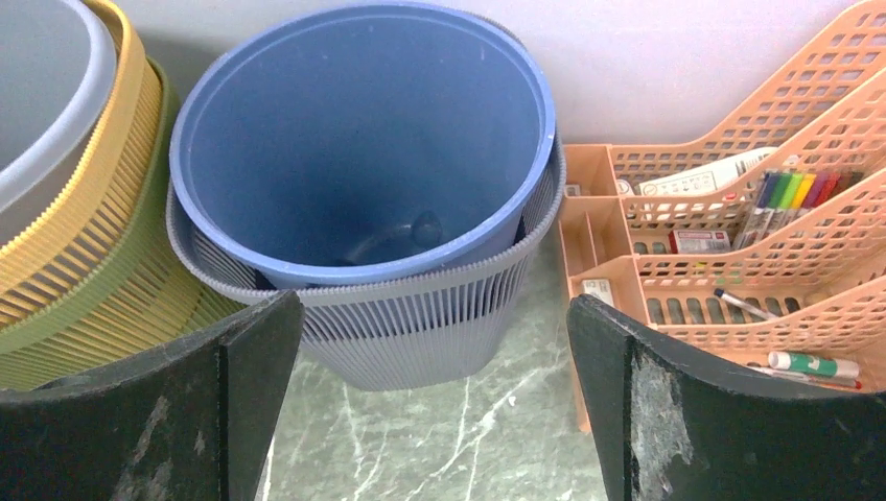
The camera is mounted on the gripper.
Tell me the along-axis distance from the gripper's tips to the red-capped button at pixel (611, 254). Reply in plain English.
This photo doesn't show any red-capped button.
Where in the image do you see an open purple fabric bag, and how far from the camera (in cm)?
This image doesn't seem to have an open purple fabric bag in it.
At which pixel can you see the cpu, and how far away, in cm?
This photo doesn't show any cpu.
Where in the image can you see the blue bin?
(355, 147)
What's the along-axis gap between the gripper tips and the grey slatted basket at pixel (419, 325)? Reply in plain English.
The grey slatted basket at pixel (419, 325) lies ahead of the gripper tips, along the gripper axis, by 7.4 cm.
